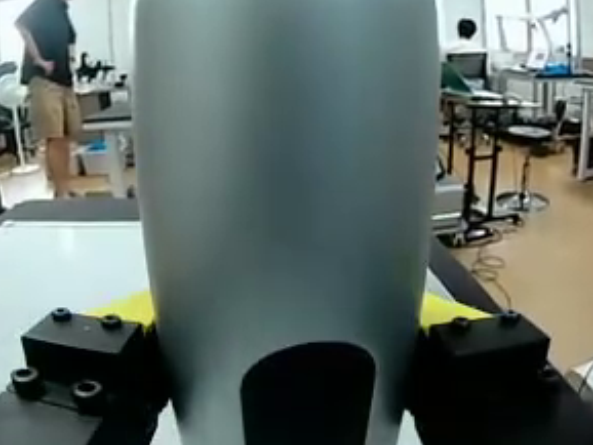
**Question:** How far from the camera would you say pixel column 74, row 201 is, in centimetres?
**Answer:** 69.5 cm

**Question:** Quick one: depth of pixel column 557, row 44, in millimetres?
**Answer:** 3905 mm

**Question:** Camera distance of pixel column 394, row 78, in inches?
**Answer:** 2.6 in

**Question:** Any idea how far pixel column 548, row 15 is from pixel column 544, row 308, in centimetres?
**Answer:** 364.9 cm

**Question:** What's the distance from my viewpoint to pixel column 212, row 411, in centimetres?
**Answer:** 8.3 cm

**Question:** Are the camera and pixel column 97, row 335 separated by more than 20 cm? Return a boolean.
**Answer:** false

